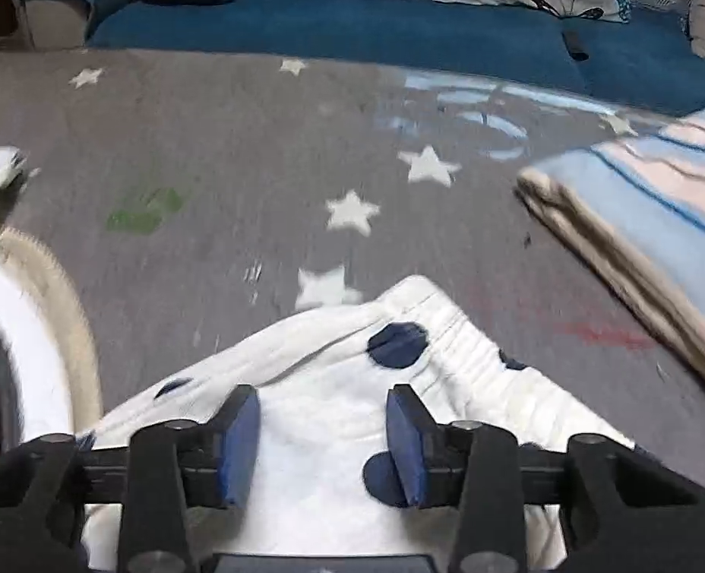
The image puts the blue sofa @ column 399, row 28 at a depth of 115.9 centimetres.
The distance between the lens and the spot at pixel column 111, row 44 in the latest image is 109.9 centimetres.
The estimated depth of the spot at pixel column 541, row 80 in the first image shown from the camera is 102.7 centimetres.
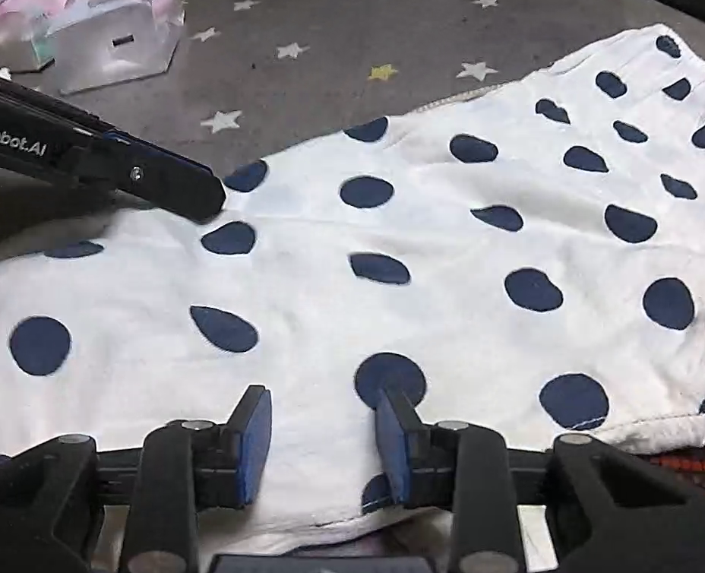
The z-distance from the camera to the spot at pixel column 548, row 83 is 29.8 centimetres.
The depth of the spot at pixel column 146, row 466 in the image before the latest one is 8.0 centimetres.
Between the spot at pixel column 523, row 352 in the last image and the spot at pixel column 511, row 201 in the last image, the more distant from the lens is the spot at pixel column 511, row 201 in the last image.
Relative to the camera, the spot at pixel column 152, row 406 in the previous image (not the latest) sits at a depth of 15.1 centimetres.
